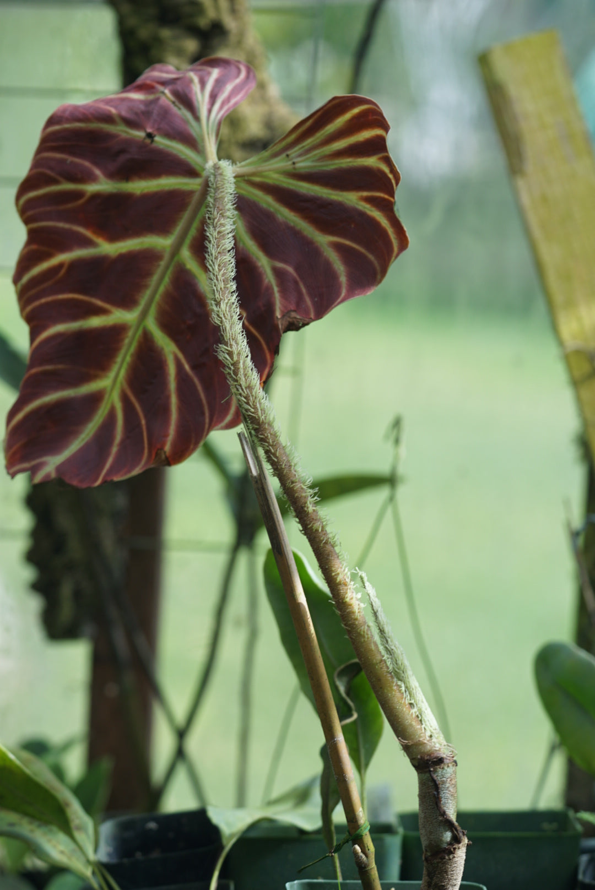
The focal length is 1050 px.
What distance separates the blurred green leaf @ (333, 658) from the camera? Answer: About 52.3 cm.
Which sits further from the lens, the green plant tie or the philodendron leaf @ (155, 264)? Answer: The philodendron leaf.
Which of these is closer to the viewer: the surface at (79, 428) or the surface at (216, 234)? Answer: The surface at (216, 234).
